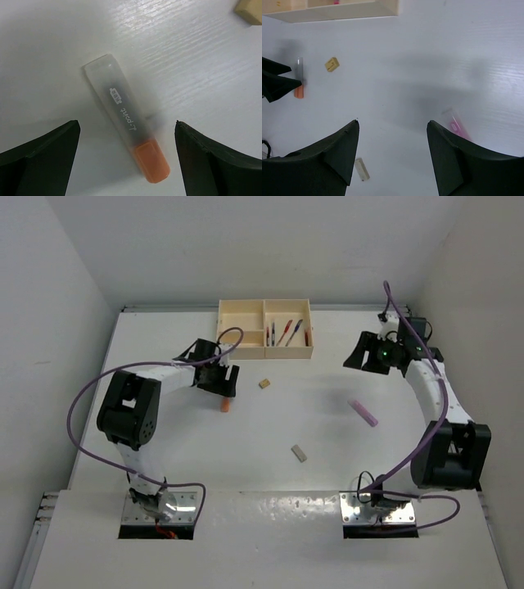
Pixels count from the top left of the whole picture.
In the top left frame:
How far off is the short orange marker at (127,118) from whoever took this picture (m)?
Approx. 0.158 m.

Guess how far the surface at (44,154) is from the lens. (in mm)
Approx. 95 mm.

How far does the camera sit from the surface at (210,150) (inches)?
Approx. 3.4 in.

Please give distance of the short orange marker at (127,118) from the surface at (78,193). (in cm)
Approx. 8.6 cm.

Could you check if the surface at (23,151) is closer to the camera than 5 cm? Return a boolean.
False

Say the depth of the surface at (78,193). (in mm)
Approx. 178 mm.

